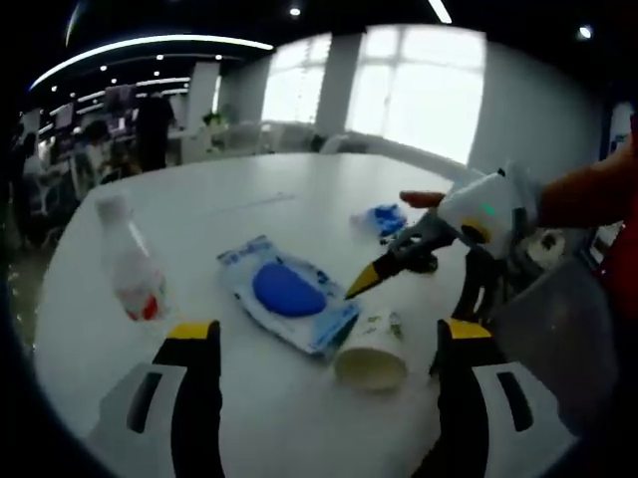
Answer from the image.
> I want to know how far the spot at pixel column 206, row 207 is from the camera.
0.47 meters, roughly.
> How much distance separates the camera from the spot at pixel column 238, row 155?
Depth: 2.24 meters.
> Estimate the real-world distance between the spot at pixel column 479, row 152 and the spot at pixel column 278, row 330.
They're about 2.45 meters apart.
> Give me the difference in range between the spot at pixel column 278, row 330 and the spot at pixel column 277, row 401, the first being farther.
That's about 0.07 meters.
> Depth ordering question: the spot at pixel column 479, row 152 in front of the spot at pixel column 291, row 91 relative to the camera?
Yes
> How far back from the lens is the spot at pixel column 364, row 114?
Looks like 2.54 meters.
